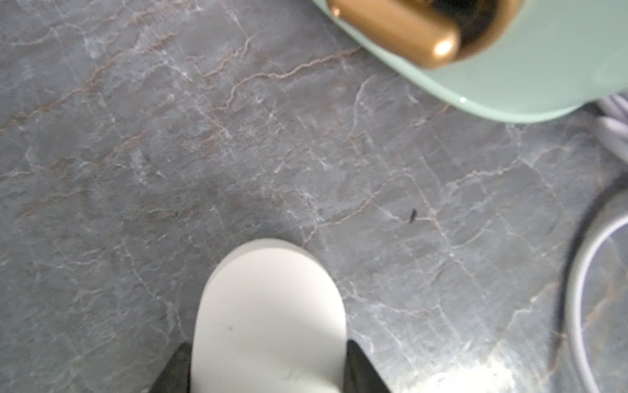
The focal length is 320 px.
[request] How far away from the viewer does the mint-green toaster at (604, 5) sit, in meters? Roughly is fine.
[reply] About 0.06 meters.
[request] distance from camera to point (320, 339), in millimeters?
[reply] About 87 millimeters.
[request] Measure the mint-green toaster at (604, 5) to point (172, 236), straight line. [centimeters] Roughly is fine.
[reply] About 11 centimeters.
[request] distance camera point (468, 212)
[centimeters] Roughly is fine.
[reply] About 13 centimeters.
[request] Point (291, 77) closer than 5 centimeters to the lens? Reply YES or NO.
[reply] NO.
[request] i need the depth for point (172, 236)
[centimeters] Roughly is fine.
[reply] About 10 centimeters.
